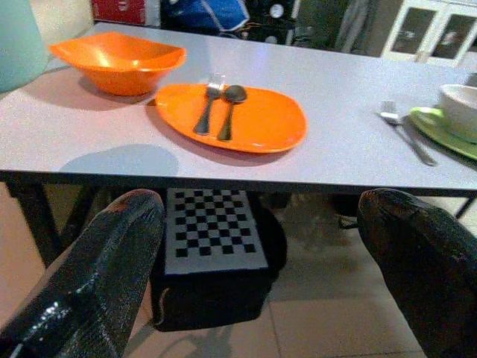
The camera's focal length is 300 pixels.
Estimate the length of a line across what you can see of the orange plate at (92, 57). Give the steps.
Real size ≈ 17.0 cm
Edges: (50, 47), (166, 75)
Size in the image = √((166 − 50)² + (75 − 47)²) = 119 px
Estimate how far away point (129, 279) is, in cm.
7.3
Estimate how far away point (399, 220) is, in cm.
8.0
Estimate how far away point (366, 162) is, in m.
0.412
